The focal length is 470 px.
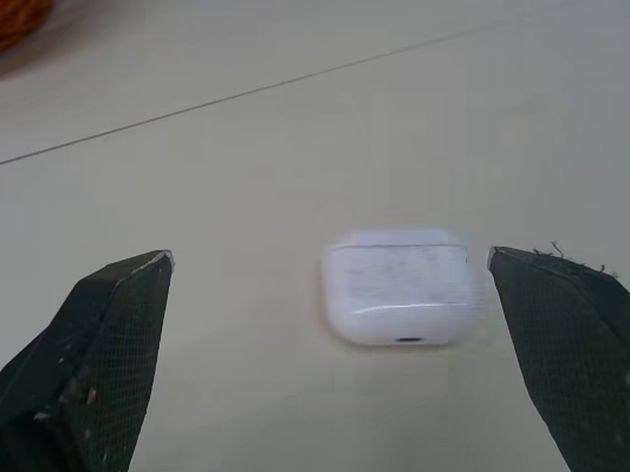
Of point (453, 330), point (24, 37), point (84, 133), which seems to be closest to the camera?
point (453, 330)

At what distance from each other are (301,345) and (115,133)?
161 millimetres

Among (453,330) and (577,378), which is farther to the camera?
(453,330)

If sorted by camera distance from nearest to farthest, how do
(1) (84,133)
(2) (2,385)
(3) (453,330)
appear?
1. (2) (2,385)
2. (3) (453,330)
3. (1) (84,133)

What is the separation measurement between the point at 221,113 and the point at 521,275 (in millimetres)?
194

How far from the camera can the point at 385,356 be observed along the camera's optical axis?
13.7 centimetres

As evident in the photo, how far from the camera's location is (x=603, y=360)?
6.7 cm

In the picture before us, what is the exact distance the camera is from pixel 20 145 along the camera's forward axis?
225mm

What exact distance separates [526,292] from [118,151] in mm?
198

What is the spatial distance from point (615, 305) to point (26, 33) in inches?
14.77

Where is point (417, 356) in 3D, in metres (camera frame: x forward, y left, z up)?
(0.136, -0.030, -0.036)

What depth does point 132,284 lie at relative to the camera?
0.077 meters

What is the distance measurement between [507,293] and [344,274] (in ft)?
0.209

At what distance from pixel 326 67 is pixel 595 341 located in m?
0.249

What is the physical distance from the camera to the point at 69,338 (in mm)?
62

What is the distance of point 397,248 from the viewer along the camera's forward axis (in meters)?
0.160

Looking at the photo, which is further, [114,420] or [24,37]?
[24,37]

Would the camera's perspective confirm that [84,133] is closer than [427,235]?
No

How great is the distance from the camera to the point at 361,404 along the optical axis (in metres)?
0.118

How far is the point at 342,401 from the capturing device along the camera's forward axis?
0.390 feet

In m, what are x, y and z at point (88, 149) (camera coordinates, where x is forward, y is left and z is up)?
(0.222, 0.113, 0.043)

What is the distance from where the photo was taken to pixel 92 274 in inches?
3.01

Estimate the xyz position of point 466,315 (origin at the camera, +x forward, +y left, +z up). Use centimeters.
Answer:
(14.5, -4.7, -2.5)
